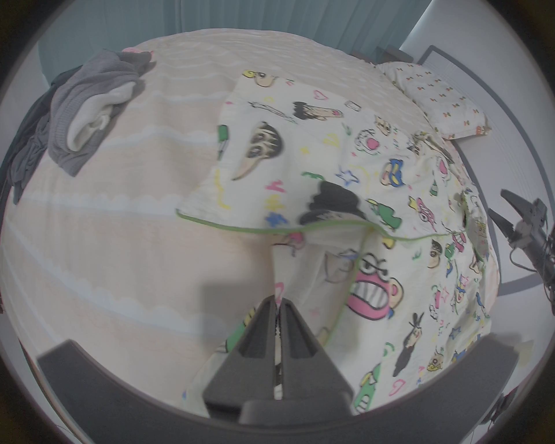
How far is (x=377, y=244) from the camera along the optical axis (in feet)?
0.320

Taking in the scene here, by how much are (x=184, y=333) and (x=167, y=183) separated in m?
0.108

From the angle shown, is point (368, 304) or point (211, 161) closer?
point (368, 304)

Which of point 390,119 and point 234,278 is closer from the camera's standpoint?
point 234,278

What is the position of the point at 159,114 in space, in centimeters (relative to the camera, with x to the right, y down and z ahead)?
(-13.2, -12.2, 11.9)

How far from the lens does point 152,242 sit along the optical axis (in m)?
0.085

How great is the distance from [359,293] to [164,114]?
0.249 m

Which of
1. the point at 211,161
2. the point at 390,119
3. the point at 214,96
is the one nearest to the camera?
the point at 211,161

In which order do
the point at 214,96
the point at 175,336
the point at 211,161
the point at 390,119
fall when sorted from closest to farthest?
the point at 175,336
the point at 211,161
the point at 214,96
the point at 390,119

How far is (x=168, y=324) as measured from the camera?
0.232 ft

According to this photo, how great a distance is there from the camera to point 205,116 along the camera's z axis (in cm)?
12.8

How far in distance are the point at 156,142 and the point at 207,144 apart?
0.177 feet

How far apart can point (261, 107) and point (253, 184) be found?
0.333 ft

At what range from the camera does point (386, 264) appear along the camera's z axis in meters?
0.090

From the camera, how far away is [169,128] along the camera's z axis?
0.116m

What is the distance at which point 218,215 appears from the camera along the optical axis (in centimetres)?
9.5

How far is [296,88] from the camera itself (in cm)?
15.8

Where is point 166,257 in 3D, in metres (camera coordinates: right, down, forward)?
(-0.073, 0.024, 0.085)

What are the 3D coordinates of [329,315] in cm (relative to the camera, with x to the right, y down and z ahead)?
(3.7, 6.4, 8.9)

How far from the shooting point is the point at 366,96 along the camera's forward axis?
24.1 centimetres

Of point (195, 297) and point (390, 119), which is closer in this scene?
point (195, 297)

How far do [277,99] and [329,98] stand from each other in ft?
0.267

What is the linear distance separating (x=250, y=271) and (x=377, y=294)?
8.6 cm
